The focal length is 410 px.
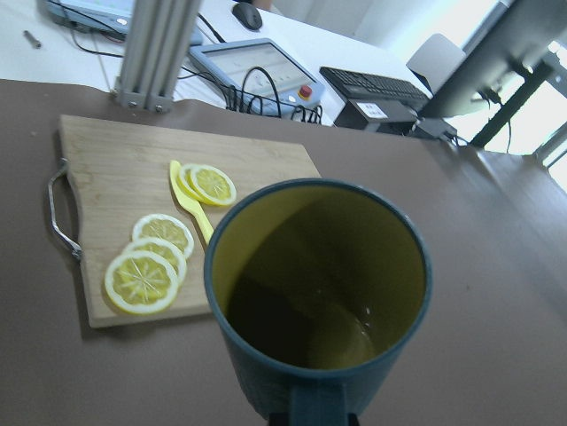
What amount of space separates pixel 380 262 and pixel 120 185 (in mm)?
319

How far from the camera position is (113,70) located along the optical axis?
731mm

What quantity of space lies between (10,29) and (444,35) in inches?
83.50

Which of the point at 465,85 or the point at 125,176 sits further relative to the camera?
the point at 465,85

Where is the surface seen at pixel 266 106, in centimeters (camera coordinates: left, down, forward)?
(3.5, -21.4, 81.3)

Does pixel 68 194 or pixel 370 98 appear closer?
pixel 68 194

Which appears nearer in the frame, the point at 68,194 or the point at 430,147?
the point at 68,194

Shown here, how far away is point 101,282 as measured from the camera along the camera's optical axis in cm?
33.3

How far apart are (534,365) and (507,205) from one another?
429 mm

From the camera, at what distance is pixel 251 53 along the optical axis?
0.960 m

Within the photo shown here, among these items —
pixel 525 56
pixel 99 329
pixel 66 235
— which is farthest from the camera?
pixel 525 56

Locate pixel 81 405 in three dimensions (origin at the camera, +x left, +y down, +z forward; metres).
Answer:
(0.142, 0.133, 0.288)

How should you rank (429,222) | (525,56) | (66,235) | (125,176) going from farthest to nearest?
(525,56) → (429,222) → (125,176) → (66,235)

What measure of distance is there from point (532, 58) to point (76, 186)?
1064mm

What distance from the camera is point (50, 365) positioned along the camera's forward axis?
29.4cm

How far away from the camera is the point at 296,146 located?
616mm

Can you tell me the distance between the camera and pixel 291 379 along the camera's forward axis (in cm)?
12.2

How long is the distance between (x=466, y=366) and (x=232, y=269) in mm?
443

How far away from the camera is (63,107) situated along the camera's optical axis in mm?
464

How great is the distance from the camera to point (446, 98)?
2.950 feet

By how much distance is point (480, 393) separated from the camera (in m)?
0.485

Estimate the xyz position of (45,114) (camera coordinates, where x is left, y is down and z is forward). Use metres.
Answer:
(0.259, -0.110, 0.446)

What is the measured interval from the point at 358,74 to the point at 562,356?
3.006 feet
